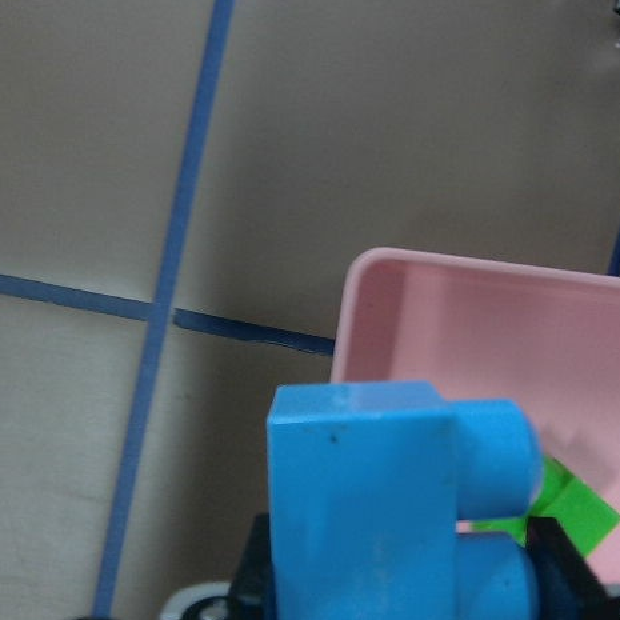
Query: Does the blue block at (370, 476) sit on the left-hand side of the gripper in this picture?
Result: Yes
